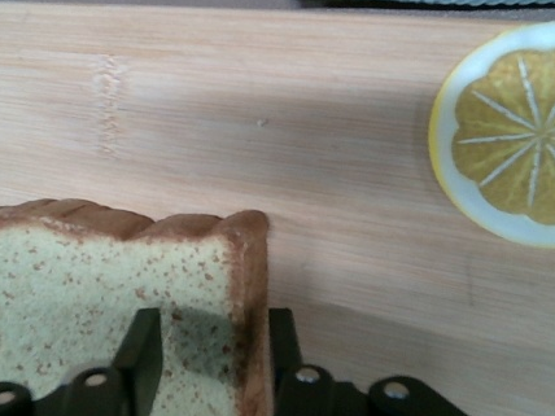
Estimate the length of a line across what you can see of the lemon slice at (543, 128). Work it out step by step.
Actual size ≈ 5.8 cm
Edge pixels: (543, 23), (543, 245)
Size in the image = 245 − 23 = 222 px
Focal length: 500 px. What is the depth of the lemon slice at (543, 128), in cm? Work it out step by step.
Distance = focal length × actual size / size in the image = 500 × 5.8 / 222 = 13.1 cm
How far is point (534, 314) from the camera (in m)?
0.139
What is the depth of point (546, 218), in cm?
13.2
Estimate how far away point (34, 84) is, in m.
0.187
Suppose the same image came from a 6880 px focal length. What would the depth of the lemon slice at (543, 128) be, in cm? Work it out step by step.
Distance = focal length × actual size / size in the image = 6880 × 5.8 / 222 = 179.7 cm
